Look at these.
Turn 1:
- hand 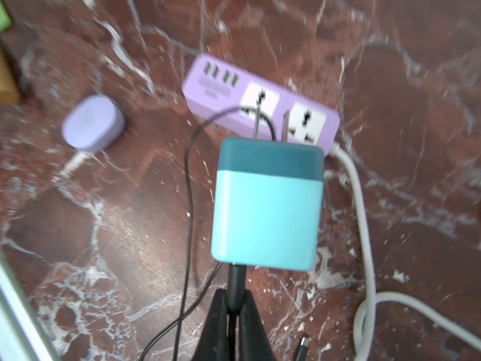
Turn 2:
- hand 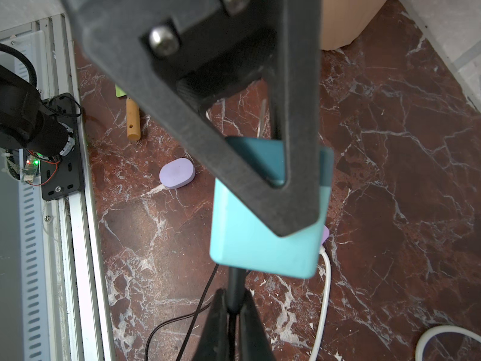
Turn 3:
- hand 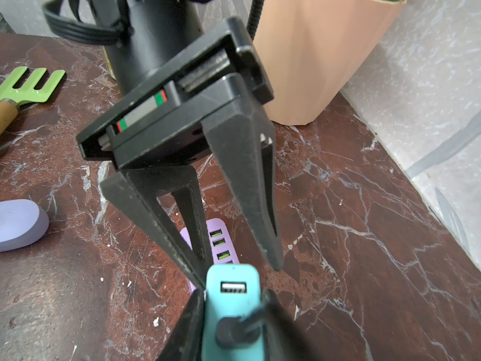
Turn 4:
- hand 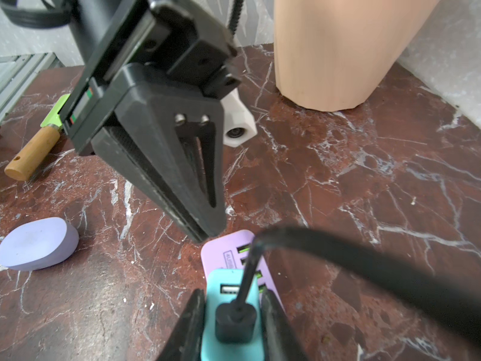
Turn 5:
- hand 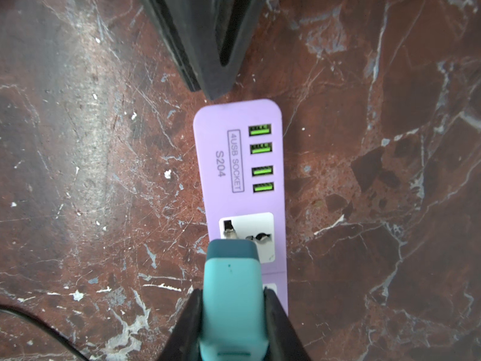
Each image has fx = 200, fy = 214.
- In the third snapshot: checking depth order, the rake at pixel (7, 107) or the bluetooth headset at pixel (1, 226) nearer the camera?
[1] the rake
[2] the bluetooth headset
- 2
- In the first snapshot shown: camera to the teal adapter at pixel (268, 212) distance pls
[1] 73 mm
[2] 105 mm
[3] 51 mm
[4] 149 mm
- 1
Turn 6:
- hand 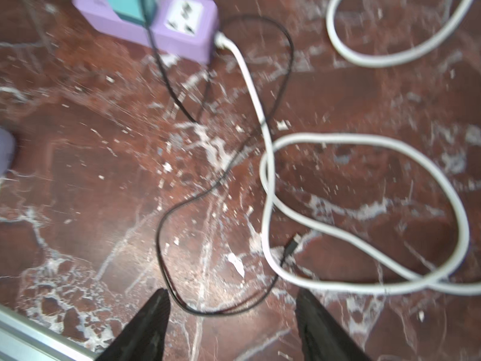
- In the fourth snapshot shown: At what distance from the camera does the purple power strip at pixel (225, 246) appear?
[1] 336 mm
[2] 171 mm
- 2
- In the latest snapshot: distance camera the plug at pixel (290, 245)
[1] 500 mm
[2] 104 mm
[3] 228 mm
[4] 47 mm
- 3
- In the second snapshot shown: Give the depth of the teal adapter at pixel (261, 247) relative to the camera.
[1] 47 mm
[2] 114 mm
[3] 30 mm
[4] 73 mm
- 4
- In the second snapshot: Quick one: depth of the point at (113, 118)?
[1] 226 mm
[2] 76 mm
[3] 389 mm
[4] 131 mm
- 3
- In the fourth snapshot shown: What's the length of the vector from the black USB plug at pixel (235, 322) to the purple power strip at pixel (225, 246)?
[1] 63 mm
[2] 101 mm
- 2
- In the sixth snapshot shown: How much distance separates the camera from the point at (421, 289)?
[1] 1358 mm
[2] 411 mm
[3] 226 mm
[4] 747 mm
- 3
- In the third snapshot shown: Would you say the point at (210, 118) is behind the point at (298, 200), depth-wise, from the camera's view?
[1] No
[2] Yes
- 1
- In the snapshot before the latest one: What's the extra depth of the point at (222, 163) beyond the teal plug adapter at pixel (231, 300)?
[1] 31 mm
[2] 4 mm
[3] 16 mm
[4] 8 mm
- 1
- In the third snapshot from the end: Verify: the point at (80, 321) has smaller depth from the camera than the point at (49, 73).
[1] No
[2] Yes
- 2
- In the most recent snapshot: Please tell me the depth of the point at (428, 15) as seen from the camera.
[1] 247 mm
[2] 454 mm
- 1
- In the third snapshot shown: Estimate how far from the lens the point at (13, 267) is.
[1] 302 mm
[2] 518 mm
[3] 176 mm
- 3
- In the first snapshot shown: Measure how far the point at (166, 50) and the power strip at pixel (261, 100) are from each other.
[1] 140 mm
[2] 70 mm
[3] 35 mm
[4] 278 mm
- 1
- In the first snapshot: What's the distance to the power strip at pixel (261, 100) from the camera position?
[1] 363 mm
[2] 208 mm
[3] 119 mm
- 2
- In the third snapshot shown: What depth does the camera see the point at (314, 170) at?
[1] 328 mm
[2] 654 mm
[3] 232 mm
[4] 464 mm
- 1
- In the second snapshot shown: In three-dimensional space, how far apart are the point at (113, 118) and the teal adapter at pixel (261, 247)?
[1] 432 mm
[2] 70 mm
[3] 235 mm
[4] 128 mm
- 1
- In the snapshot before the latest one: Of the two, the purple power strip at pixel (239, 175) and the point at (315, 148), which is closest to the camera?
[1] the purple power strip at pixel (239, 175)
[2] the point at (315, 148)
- 1
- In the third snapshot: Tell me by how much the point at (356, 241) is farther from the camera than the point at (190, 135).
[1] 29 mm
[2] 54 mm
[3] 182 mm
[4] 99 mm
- 3
